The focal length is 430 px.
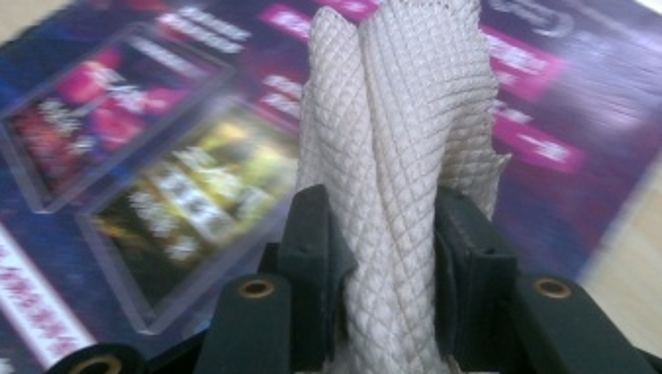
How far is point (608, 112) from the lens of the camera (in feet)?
0.441

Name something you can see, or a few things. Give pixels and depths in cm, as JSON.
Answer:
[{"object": "bunched cream cloth", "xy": [404, 124], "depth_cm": 8.3}]

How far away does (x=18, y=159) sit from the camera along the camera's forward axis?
0.421ft

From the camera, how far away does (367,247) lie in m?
0.074

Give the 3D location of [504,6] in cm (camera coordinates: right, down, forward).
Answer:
(6.3, -6.6, 15.4)

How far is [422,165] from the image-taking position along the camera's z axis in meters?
0.080

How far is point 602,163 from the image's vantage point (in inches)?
4.96

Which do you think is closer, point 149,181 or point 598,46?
point 149,181

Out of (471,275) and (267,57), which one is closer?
(471,275)

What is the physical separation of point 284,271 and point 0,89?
5.21 inches

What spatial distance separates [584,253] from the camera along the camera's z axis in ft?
0.373

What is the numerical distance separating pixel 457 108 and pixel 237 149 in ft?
0.222

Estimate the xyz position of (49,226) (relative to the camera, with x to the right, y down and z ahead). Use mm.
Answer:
(-78, 11, 118)

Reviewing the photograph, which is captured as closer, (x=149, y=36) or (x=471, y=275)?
(x=471, y=275)

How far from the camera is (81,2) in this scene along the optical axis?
15.7cm

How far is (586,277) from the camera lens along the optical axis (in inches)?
4.65

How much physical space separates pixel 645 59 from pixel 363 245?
0.137 meters

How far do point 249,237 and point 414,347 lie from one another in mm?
59
